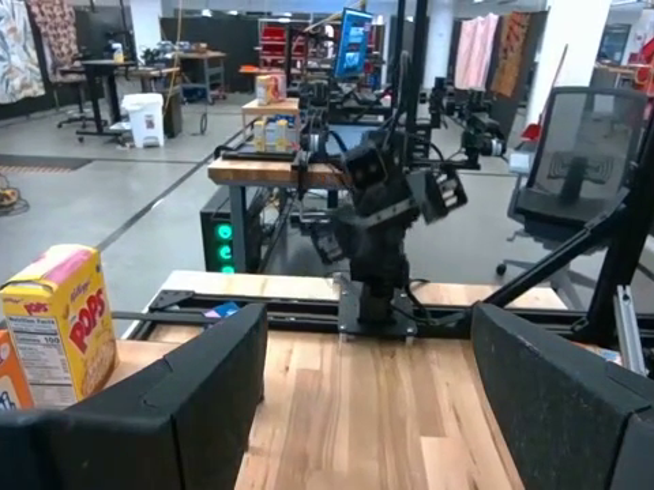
Input: Does the yellow cereal box at (52,297) need to be pushed right or left to be horizontally centred in the photo?
Output: right
Input: Assess: does a 9.7 cm forward motion of the gripper leave the fingertips short of the yellow cereal box at (52,297)? Reply YES or NO.
Output: YES
